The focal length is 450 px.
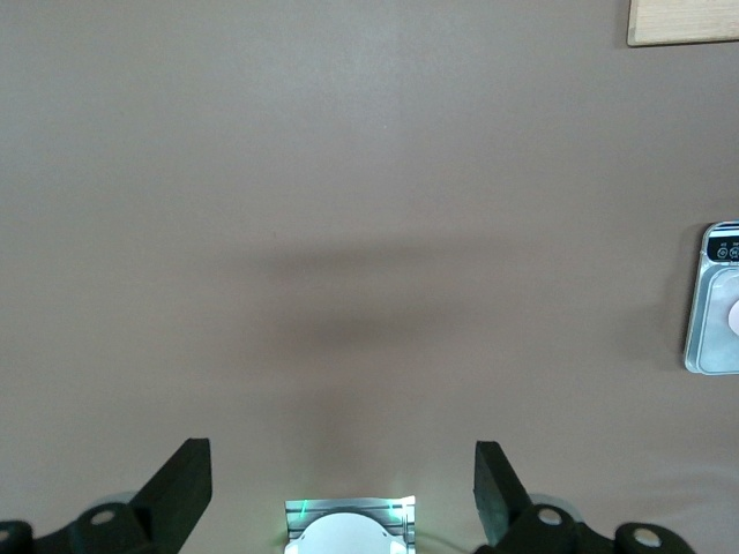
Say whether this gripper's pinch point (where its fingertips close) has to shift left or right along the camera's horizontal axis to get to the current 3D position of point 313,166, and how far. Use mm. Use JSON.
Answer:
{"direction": "left", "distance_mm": 59}

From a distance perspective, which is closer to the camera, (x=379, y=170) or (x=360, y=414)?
(x=379, y=170)

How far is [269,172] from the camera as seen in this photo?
20.56 inches

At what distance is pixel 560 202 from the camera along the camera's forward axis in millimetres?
537

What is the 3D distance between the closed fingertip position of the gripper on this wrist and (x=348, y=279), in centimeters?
40.5

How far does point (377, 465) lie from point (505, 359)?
24.2 centimetres

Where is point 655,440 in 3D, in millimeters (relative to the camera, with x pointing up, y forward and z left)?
(-230, 643, -409)

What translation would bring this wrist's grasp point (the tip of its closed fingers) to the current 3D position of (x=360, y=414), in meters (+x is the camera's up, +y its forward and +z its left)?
(-0.123, 0.459, 0.007)

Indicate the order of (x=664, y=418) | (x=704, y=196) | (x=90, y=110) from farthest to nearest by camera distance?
(x=664, y=418), (x=704, y=196), (x=90, y=110)

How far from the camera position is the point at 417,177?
526 mm

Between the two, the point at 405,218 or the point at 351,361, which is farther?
the point at 351,361

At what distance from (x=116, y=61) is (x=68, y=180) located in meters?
0.149

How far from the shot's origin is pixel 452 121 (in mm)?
508

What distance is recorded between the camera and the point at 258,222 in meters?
0.540

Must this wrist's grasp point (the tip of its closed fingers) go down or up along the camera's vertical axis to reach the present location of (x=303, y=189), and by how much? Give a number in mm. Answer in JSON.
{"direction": "up", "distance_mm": 171}

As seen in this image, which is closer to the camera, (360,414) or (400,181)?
(400,181)

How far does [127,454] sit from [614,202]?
29.10 inches

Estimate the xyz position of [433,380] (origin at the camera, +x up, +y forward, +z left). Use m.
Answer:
(-0.133, 0.608, -0.082)

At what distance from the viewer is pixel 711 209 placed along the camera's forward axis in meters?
0.541

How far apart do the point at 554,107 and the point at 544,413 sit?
0.403m

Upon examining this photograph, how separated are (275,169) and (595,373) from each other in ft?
1.632

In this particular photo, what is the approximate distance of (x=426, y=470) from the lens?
653 mm

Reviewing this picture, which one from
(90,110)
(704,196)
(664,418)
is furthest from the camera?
(664,418)

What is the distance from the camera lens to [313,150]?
515mm

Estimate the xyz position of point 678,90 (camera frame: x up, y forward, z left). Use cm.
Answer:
(21.6, 50.0, -34.4)

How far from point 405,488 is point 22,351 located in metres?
0.562

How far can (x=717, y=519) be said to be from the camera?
0.689m
